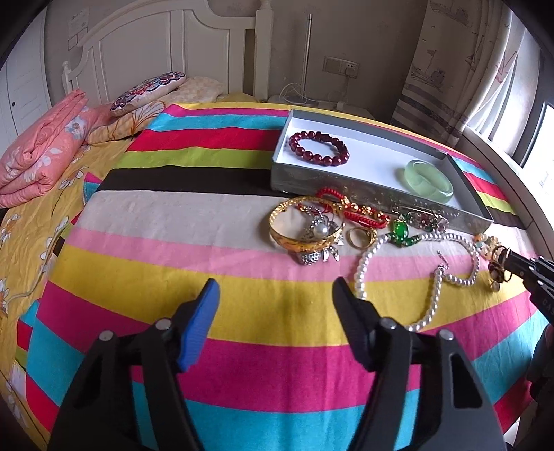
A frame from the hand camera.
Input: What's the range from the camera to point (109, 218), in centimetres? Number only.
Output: 17.0
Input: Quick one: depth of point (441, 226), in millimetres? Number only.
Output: 175
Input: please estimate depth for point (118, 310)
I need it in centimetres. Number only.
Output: 11.6
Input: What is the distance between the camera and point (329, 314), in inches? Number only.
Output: 5.1
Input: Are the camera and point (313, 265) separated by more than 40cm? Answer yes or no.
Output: No.
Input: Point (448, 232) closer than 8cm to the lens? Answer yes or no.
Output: No.
